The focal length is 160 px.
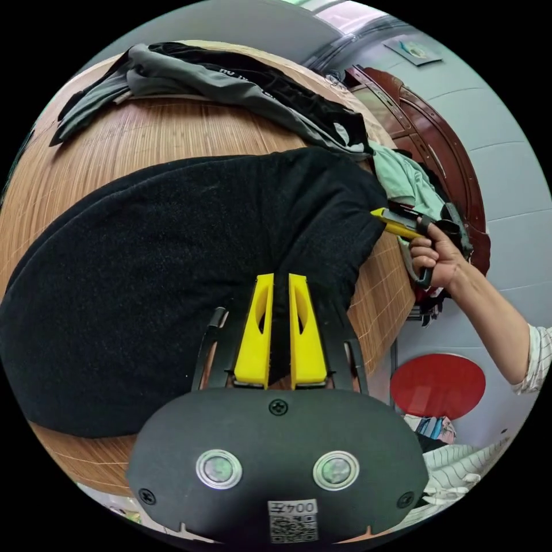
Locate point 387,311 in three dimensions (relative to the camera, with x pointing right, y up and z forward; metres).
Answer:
(0.323, -0.090, 0.404)

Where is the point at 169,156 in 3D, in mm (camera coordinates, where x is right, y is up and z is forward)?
(-152, 174, 157)

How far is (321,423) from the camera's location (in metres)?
0.041

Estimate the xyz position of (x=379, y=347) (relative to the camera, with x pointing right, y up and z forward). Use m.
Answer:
(0.274, -0.177, 0.361)

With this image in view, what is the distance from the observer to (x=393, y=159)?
471 millimetres

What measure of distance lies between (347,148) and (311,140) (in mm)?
153

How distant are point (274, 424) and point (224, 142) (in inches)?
13.02

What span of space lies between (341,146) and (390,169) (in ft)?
1.002

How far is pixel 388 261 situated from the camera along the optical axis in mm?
449

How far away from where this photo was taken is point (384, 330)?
0.385 meters

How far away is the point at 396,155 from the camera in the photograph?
1.557 ft

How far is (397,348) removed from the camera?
1.647 meters

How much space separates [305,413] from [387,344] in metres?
0.481

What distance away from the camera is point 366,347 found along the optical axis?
327 millimetres

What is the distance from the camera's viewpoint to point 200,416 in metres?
0.040

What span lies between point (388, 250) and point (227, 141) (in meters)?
0.536

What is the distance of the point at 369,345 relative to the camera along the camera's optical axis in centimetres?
33.4
